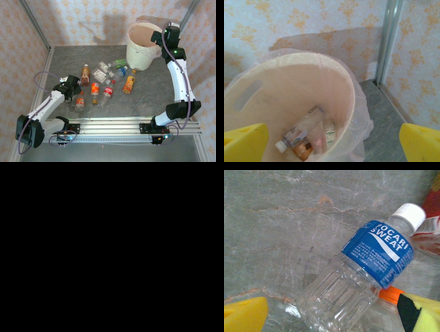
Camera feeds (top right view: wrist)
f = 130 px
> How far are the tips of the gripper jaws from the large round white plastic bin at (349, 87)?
About 16.2 centimeters
